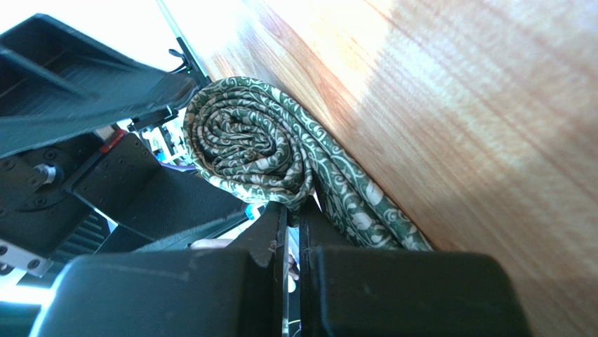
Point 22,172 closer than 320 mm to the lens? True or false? True
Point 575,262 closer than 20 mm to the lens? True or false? False
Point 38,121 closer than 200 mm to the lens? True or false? True
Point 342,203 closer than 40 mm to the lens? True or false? False
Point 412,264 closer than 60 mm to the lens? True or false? True
